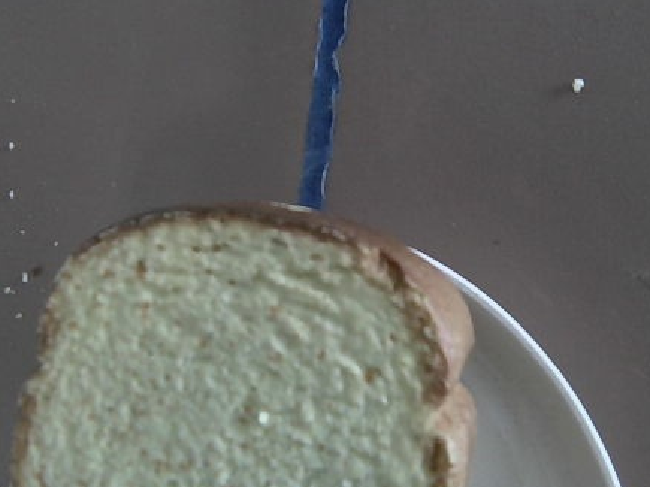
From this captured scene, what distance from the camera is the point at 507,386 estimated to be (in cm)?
21.4

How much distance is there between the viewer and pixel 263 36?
23.9 centimetres

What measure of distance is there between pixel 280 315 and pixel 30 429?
67 millimetres

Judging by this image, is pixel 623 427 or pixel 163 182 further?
pixel 163 182

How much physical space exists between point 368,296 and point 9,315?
0.202 meters

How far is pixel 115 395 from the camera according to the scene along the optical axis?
0.152 metres

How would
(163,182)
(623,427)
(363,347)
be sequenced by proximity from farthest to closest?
(163,182), (623,427), (363,347)

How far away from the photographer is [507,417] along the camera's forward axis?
215 millimetres

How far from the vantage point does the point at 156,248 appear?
14.7 cm

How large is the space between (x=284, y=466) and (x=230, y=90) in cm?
14.7

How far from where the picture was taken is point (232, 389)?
14.2 cm

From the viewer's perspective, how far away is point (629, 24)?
201mm

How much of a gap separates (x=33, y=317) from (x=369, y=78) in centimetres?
16.3

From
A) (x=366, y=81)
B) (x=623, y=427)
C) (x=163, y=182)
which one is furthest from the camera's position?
(x=163, y=182)

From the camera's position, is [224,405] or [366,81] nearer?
[224,405]

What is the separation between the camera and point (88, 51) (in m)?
0.264

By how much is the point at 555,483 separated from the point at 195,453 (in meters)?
0.118

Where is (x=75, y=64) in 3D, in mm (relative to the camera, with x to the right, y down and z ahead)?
(-97, -69, 266)

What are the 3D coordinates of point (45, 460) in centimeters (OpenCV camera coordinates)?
(-6.2, 4.8, 15.7)

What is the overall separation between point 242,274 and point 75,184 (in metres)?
0.153

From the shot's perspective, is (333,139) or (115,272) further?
(333,139)

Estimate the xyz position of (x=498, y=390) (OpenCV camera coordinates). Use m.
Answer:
(0.054, 0.045, 0.215)

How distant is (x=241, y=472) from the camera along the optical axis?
0.465 ft
